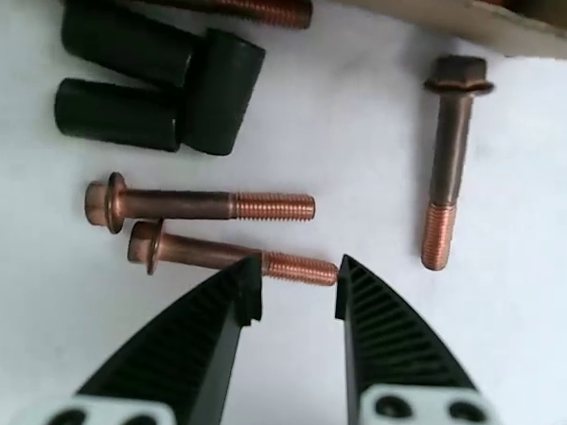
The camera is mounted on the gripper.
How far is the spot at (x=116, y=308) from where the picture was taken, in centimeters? 17.3 cm
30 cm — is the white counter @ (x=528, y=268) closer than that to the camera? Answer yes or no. Yes
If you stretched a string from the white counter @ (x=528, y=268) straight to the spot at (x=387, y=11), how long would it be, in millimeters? 115 mm
